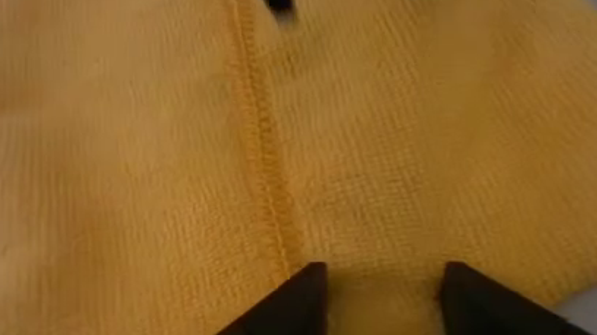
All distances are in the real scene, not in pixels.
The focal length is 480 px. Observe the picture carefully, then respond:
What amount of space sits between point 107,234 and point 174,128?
0.110ft

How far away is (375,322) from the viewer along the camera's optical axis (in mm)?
101

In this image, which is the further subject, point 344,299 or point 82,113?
point 82,113

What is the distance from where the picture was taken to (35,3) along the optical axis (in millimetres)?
171

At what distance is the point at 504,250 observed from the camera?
101mm

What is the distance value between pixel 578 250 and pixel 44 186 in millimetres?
134

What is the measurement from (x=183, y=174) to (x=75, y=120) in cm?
4.2

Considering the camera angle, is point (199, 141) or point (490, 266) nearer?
point (490, 266)

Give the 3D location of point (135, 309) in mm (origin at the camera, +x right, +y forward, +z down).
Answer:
(-39, 115, 34)

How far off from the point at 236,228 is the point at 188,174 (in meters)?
0.02

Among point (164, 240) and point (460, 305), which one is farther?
point (164, 240)

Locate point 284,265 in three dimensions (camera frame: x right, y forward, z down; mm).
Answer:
(-3, 110, 23)

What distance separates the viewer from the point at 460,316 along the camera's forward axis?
8.9 centimetres

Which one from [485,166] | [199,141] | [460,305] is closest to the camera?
[460,305]

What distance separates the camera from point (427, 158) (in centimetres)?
11.2

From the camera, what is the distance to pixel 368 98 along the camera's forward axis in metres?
0.12

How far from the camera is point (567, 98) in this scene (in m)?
0.11

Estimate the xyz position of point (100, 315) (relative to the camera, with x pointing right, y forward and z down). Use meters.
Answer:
(-0.047, 0.116, 0.036)

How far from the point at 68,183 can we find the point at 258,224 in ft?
0.18

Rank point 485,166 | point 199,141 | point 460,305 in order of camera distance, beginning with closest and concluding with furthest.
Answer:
point 460,305 → point 485,166 → point 199,141

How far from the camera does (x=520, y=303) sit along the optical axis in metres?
0.08

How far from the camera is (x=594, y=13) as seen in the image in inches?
4.78
